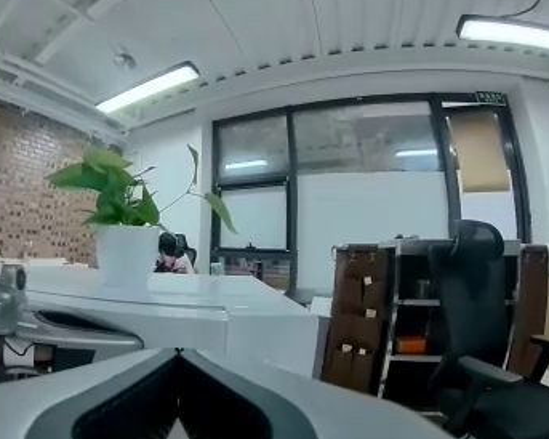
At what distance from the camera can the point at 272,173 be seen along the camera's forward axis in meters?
2.761

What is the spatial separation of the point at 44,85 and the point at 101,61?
679 mm

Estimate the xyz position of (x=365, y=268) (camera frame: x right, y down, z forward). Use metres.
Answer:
(0.474, 0.240, 1.285)

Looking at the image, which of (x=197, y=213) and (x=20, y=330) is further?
(x=197, y=213)

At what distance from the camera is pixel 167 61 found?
2.073 m

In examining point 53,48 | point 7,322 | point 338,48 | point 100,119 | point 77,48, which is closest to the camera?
point 7,322

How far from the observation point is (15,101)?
1.434 m

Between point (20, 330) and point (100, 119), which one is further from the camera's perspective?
point (100, 119)

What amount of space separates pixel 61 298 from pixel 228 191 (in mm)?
2717

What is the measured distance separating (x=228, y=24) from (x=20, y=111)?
2.338 m

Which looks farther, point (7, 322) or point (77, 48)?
point (77, 48)

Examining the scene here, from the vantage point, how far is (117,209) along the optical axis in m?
0.272

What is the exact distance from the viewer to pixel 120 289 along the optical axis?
0.851ft

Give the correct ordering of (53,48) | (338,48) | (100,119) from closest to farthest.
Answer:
(53,48)
(338,48)
(100,119)

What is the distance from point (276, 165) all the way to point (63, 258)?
2.680 m

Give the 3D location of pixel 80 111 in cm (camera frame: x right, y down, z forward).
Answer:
(-229.0, -145.9, 225.5)

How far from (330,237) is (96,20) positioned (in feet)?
9.324

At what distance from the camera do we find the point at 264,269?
2.635 m

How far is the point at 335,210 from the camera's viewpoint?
2619 millimetres

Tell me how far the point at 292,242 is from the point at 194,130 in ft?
5.736

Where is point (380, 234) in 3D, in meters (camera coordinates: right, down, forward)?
(1.054, 0.139, 2.506)

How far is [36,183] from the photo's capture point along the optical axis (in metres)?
1.724

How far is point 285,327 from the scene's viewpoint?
9.22 inches
